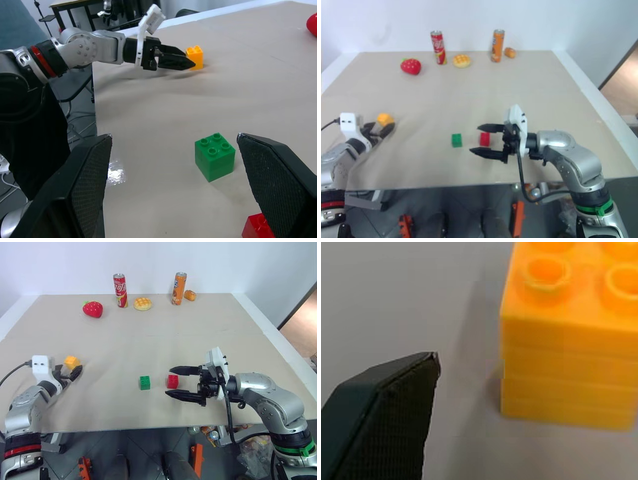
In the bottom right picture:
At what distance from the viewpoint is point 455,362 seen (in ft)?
0.420

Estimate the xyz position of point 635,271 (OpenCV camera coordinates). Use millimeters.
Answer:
(31, -18, 92)

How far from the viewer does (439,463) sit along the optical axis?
4.35 inches

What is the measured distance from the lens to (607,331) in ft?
0.293

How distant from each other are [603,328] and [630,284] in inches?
0.47

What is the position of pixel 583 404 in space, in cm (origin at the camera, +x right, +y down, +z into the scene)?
(2.4, 1.0, 10.8)

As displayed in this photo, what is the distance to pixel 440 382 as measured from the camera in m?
0.124

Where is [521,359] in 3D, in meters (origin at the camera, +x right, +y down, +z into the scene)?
(0.009, 0.000, 0.101)

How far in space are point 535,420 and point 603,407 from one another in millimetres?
18

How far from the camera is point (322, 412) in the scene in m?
0.073

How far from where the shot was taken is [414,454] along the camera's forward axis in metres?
0.089

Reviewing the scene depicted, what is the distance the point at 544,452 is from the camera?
111mm

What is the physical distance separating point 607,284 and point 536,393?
3.2 cm

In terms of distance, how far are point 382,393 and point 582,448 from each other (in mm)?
54

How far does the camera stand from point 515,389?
0.109 m

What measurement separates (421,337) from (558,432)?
45 mm

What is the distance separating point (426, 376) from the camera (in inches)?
3.91
